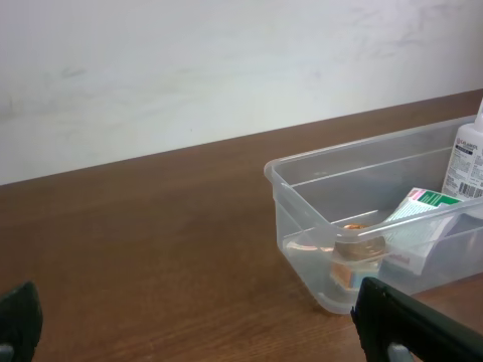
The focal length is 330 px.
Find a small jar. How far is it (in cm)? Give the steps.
Location: (357, 256)
Edges: (332, 263), (379, 263)
Size in the image = 379 − 332 = 47 px
True size ≈ 3.7 cm
Distance = focal length × true size / size in the image = 330 × 3.7 / 47 = 26.0 cm
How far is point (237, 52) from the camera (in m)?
0.59
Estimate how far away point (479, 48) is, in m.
0.71
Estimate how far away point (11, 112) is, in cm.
53.9
